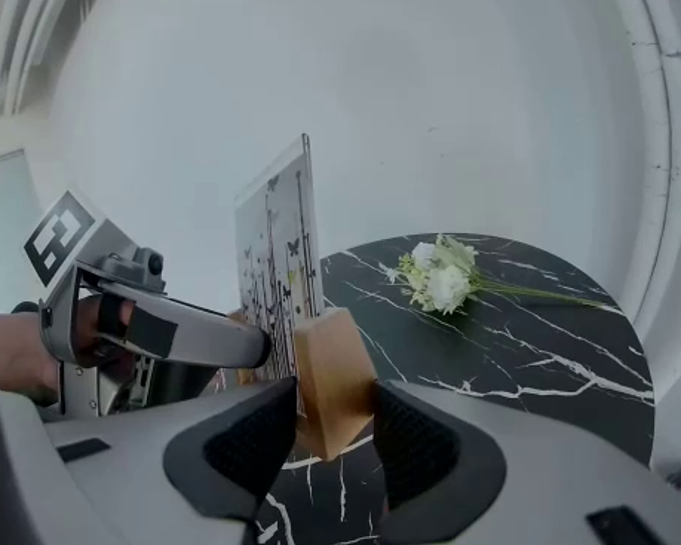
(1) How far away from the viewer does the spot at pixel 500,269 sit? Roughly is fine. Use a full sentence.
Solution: In camera coordinates, the spot at pixel 500,269 has a depth of 38 centimeters.
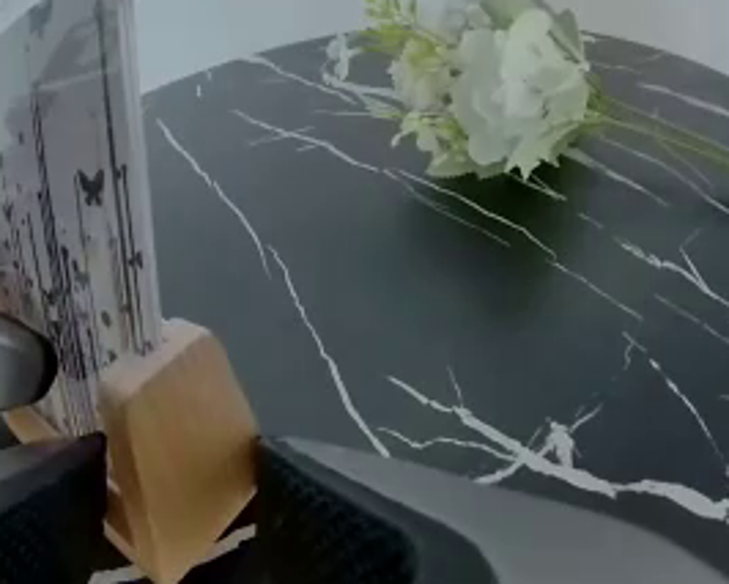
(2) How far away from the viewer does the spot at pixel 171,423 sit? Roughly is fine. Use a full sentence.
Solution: In camera coordinates, the spot at pixel 171,423 has a depth of 8 centimeters.
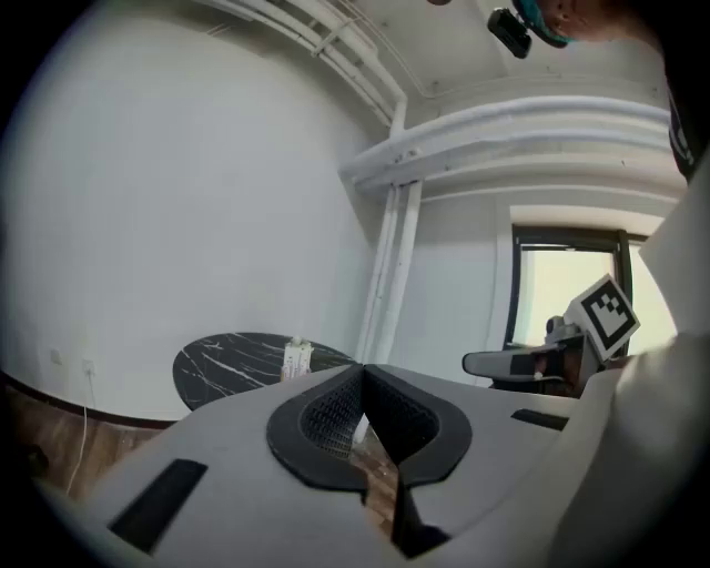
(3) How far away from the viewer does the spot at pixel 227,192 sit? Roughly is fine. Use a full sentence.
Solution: In camera coordinates, the spot at pixel 227,192 has a depth of 71 centimeters.
